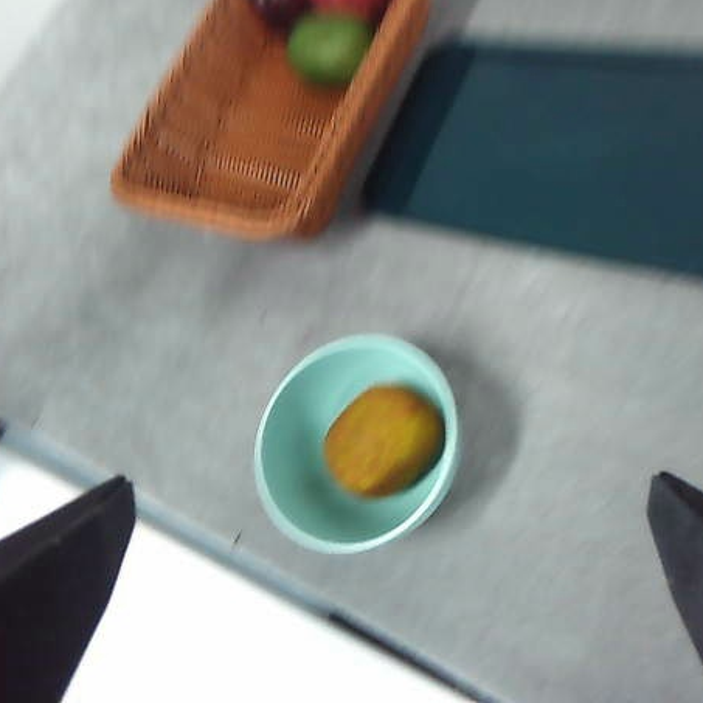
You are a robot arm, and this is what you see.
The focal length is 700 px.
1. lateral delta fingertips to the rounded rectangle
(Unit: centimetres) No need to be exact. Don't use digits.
Right by fourteen centimetres.
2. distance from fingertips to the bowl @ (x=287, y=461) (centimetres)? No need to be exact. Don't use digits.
Thirty centimetres.
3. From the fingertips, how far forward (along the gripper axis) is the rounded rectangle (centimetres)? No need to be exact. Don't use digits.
Thirty-five centimetres.
